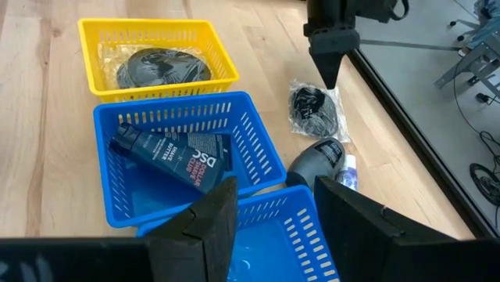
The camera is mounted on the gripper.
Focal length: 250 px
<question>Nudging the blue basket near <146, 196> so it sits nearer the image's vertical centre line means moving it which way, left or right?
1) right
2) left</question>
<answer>1)</answer>
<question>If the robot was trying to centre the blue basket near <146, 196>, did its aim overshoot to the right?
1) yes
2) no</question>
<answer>1)</answer>
